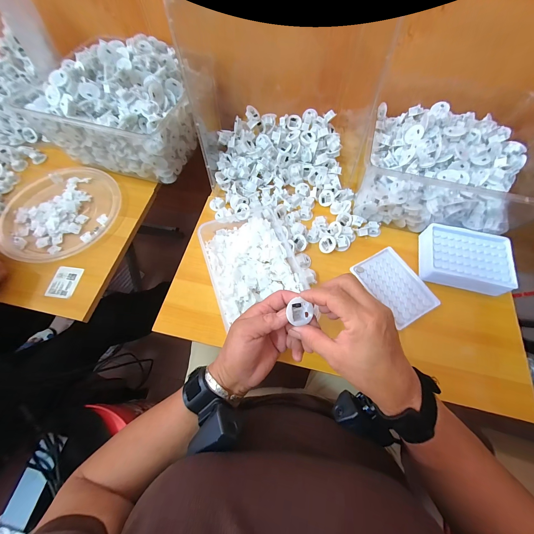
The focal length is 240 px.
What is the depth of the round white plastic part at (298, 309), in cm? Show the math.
Endpoints: (299, 296), (299, 326)
True size: about 3.4 cm
Size in pixels = 326 - 296 = 30 px
Distance = focal length * true size / size in pixels = 240 * 3.4 / 30 = 27.2 cm
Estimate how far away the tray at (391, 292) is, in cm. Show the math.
Endpoints: (371, 256), (421, 317)
True size: about 14.0 cm
Size in pixels = sqrt((421 - 371)^2 + (317 - 256)^2) = 79 px
Distance = focal length * true size / size in pixels = 240 * 14.0 / 79 = 42.5 cm
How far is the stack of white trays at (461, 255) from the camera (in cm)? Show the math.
Endpoints: (418, 250), (515, 270)
True size: about 17.3 cm
Size in pixels = sqrt((515 - 418)^2 + (270 - 250)^2) = 99 px
Distance = focal length * true size / size in pixels = 240 * 17.3 / 99 = 41.9 cm
